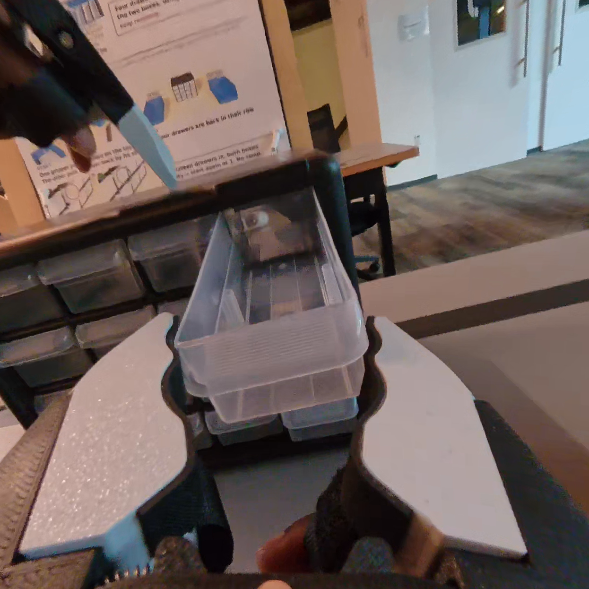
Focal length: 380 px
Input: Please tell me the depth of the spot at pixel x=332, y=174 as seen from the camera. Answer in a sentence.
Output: Relative to the camera, the spot at pixel x=332, y=174 sits at a depth of 222 mm.
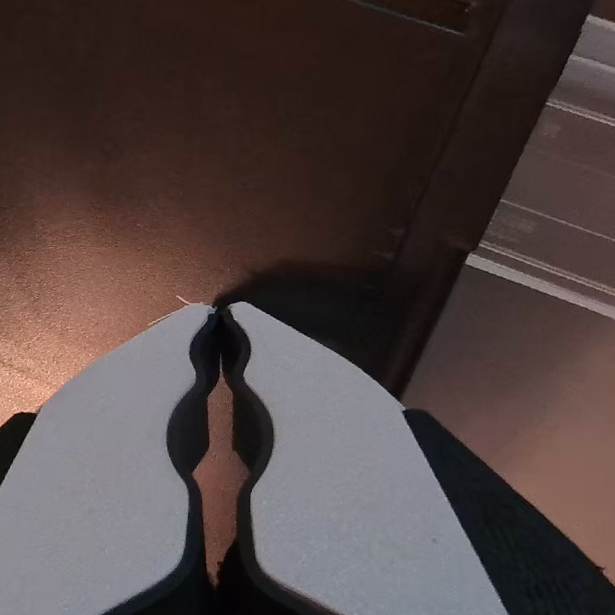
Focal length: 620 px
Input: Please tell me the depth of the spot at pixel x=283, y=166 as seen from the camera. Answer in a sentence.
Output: Relative to the camera, the spot at pixel x=283, y=166 sits at a depth of 139 mm.
